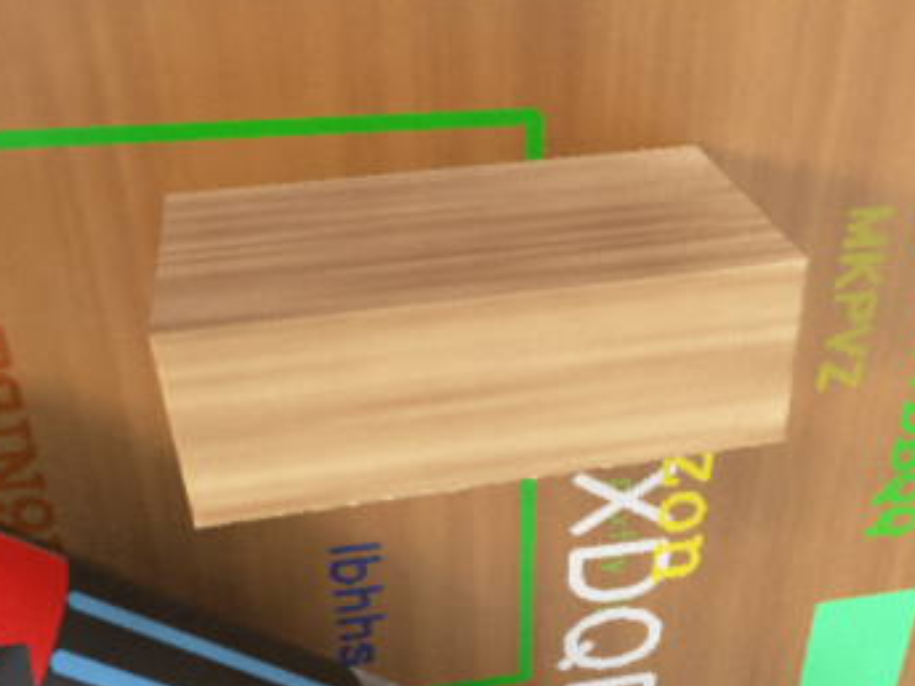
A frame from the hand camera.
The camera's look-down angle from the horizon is 60 deg.
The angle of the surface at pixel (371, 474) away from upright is 90 deg.
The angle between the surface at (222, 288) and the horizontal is 90 deg.
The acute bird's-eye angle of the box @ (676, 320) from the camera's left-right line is 3 deg.
